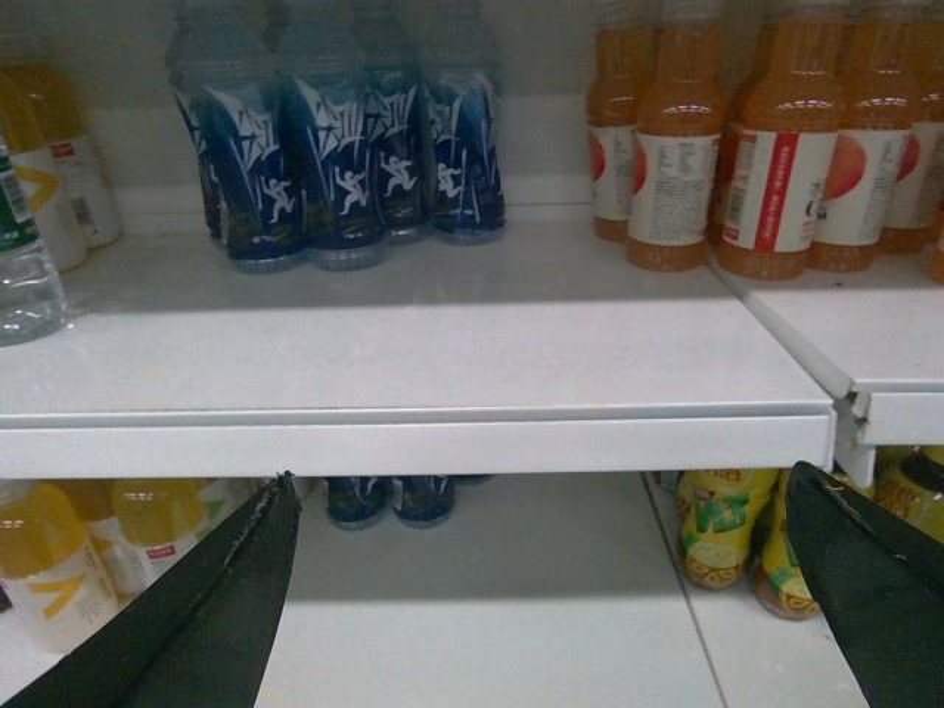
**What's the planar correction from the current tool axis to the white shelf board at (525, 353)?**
right: 1.9 cm, down: 10.7 cm

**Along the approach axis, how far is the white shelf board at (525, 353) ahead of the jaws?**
24.6 cm

